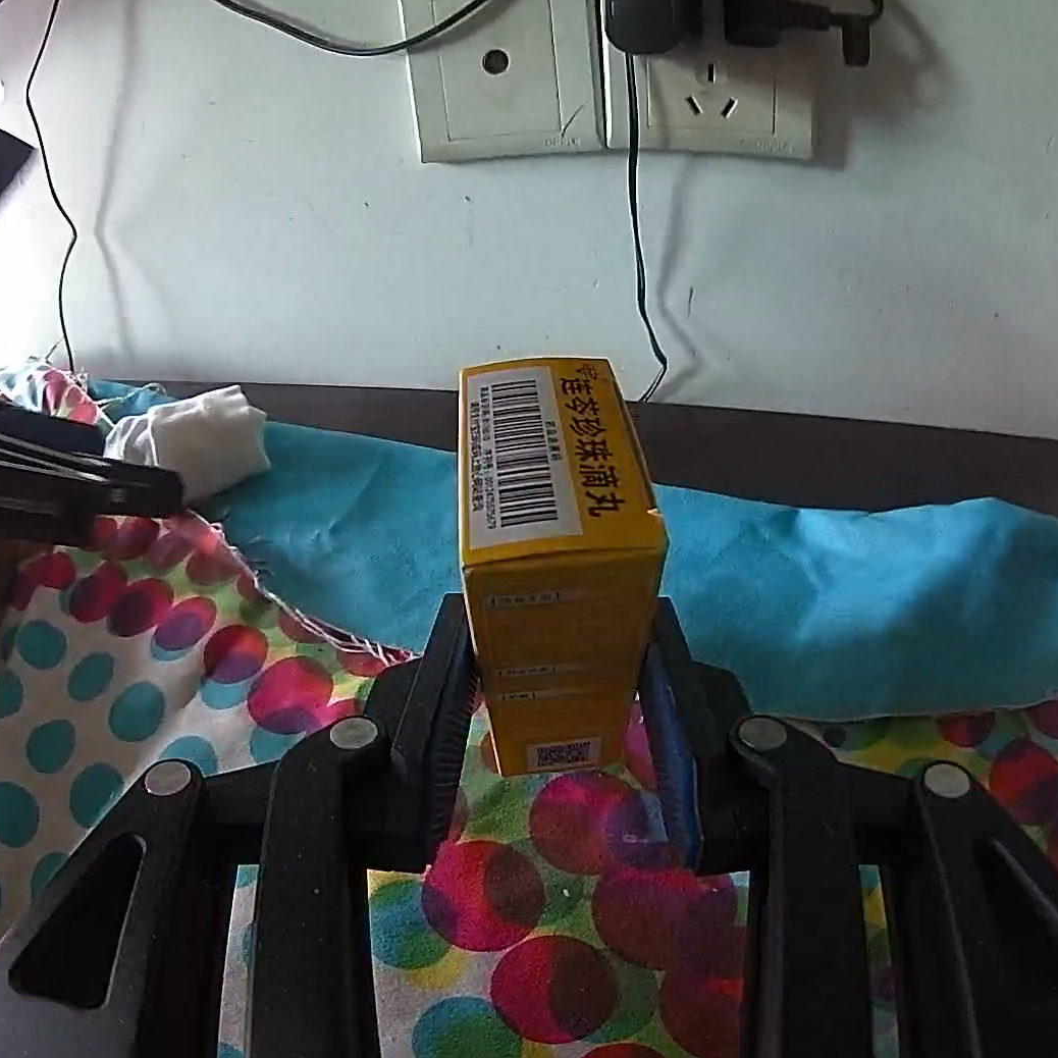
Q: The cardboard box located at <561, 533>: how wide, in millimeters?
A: Just about 26 mm.
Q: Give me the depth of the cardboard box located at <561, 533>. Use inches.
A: It's roughly 3.2 in from the lens.
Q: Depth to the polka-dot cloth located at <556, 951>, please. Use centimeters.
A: Looks like 10.5 cm.
